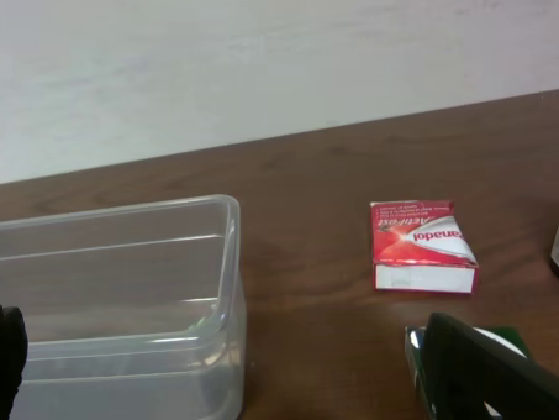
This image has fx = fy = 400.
- Suppose the container seen at (x=119, y=277) and a cup placed at the exact middle of the image trade positions. Which way does the container seen at (x=119, y=277) travel, left or right?
- right
- To tow the red-and-white box seen at (x=422, y=257) toward the nearer side edge of the picture, do you pull it left?
- no
